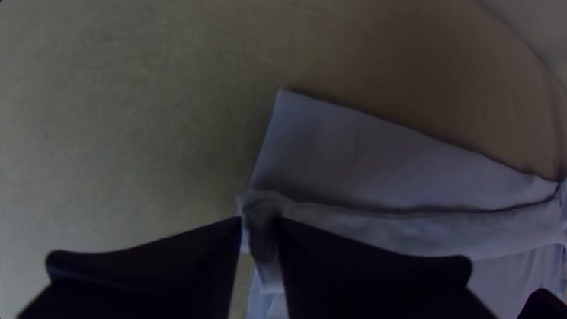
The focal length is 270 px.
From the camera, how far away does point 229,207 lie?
13.5 centimetres

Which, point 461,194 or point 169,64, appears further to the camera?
point 461,194

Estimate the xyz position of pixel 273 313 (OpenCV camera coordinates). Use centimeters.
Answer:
(-0.4, 8.6, 12.9)

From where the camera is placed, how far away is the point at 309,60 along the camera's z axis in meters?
0.160

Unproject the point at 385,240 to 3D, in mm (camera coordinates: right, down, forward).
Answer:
(61, 47, 143)

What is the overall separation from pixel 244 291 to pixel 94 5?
0.732ft

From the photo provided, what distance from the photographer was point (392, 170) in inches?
6.13

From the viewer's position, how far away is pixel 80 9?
13.1 centimetres

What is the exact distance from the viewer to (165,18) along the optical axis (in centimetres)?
14.4

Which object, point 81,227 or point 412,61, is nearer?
point 81,227

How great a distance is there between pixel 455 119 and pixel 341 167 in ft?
0.407

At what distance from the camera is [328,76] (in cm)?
16.2

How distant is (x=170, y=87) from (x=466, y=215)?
9.06 inches

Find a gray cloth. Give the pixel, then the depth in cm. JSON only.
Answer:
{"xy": [360, 151], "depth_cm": 15.2}

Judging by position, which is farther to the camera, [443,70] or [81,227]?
[443,70]

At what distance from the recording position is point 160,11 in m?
0.144

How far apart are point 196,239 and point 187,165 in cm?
7.2

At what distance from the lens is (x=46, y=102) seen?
0.118 m
